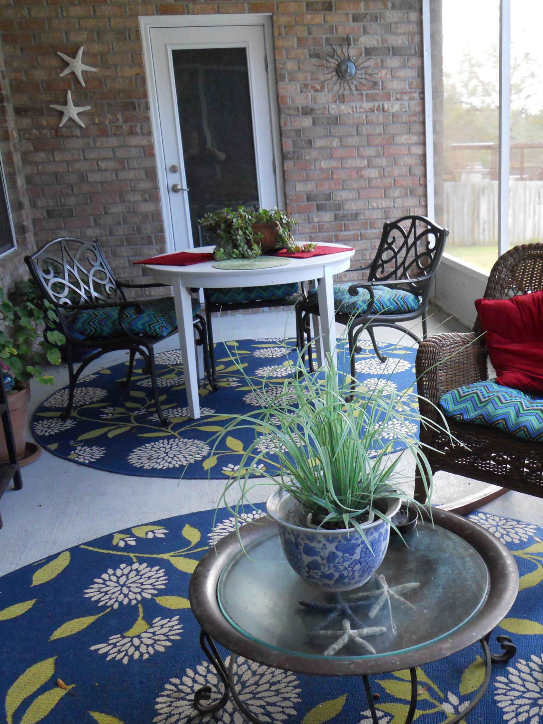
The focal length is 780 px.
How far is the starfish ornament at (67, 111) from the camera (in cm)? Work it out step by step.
Edges: (55, 104), (84, 127)
Actual size ≈ 27.1 cm
Apparent size = sqrt((84 - 55)^2 + (127 - 104)^2) = 37 px
Distance from the camera = focal length * actual size / apparent size = 780 * 27.1 / 37 = 571.3 cm
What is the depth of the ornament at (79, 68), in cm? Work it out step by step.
Edges: (82, 45), (82, 86)
Actual size ≈ 28.7 cm
Apparent size = 86 - 45 = 41 px
Distance from the camera = focal length * actual size / apparent size = 780 * 28.7 / 41 = 546.0 cm
